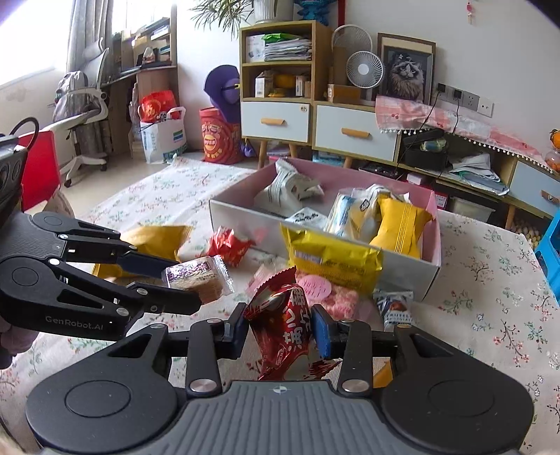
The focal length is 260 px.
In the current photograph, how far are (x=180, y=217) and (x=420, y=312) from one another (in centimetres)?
32.7

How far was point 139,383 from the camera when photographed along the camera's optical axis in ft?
0.167

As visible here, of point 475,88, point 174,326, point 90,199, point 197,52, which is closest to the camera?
point 174,326

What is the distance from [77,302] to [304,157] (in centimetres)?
129.4

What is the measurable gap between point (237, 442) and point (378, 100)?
1.179m

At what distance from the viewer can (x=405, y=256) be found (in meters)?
0.208

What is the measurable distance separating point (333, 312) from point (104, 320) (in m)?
0.152

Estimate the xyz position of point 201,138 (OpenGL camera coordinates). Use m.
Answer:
(-0.582, 0.787, -1.707)

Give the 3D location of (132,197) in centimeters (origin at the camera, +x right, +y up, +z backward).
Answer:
(-27.7, 9.2, -41.9)

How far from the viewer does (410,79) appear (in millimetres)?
937

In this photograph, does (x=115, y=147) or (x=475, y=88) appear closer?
(x=475, y=88)

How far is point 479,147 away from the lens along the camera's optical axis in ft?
2.694

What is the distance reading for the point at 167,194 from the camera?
42.2 cm

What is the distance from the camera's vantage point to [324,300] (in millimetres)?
195

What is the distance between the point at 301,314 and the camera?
121 mm

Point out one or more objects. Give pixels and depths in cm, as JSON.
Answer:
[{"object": "crumpled red foil packet", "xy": [280, 322], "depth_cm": 11.9}]

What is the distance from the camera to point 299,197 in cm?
36.8

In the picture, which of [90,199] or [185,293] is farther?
[90,199]
